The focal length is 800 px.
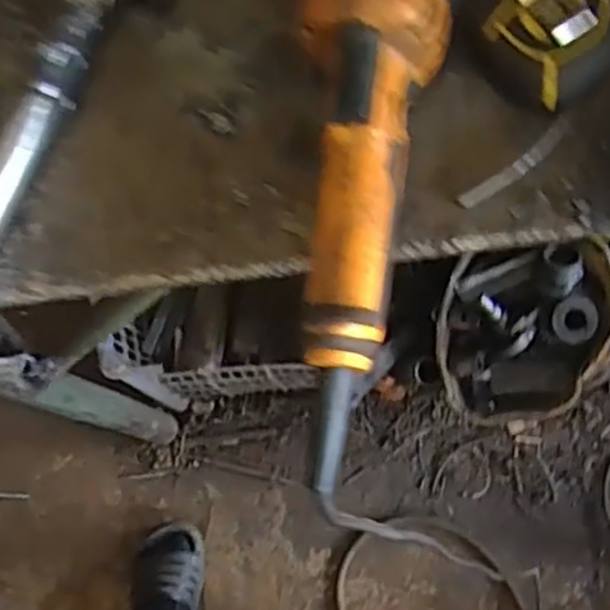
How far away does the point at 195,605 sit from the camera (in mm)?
1159

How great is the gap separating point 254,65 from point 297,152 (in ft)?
0.160

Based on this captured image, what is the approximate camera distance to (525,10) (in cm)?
34.4

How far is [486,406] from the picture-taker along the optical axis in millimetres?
1075

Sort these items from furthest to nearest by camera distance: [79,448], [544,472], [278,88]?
[79,448] > [544,472] > [278,88]

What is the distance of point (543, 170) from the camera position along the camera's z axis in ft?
1.164

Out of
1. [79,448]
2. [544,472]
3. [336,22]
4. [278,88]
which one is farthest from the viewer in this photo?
[79,448]

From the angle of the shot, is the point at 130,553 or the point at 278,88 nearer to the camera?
the point at 278,88

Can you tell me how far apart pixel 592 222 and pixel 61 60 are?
24.5cm

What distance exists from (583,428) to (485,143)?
0.890 meters

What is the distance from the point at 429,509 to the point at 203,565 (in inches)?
14.05

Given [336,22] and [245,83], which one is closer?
[336,22]

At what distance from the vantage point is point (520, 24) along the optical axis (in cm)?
34.9

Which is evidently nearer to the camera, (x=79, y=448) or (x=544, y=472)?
(x=544, y=472)

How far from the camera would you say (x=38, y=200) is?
0.391m

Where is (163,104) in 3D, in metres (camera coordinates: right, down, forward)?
(-0.064, -0.091, 0.399)

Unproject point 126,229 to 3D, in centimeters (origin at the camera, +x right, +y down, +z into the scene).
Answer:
(-7.9, -3.3, 38.2)

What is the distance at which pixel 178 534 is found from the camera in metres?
1.189

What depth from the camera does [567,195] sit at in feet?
1.143

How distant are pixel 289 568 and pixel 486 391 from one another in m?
0.413

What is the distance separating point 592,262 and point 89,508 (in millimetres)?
841

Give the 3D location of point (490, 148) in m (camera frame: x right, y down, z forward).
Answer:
(0.083, -0.069, 0.360)

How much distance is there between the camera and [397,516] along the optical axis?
1160 mm
